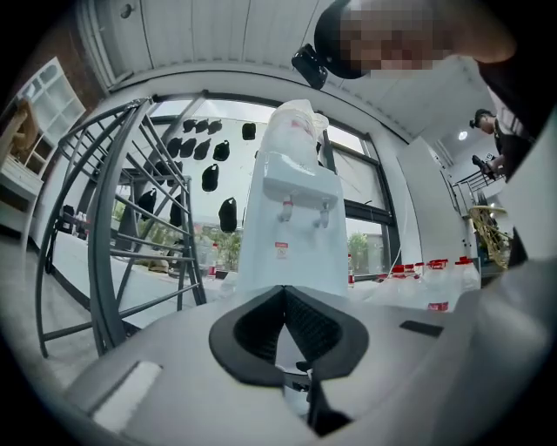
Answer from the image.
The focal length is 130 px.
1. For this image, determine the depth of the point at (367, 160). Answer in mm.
1484 millimetres from the camera.
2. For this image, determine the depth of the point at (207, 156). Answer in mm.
1034 millimetres from the camera.
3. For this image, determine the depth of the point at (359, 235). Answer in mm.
1214 millimetres from the camera.
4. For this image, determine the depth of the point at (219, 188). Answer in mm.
986 millimetres from the camera.
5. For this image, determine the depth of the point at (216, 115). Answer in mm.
1222 millimetres from the camera.
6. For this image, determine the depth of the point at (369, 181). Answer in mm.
1405 millimetres from the camera.
